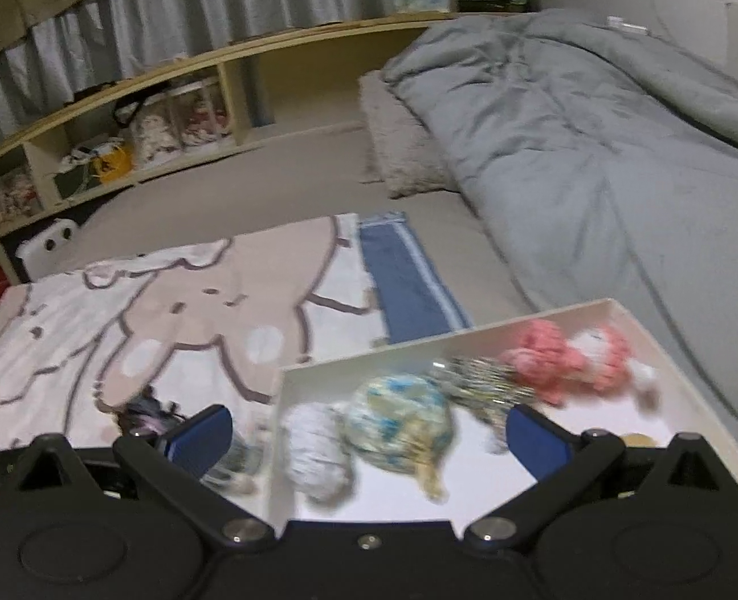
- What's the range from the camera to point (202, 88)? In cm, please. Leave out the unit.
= 102.8
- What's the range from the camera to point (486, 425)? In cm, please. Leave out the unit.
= 32.1
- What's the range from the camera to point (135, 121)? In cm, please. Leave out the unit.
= 104.7
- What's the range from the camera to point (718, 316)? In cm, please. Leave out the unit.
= 24.5
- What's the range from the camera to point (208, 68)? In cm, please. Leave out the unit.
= 99.3
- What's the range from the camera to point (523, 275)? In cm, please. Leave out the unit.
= 47.2
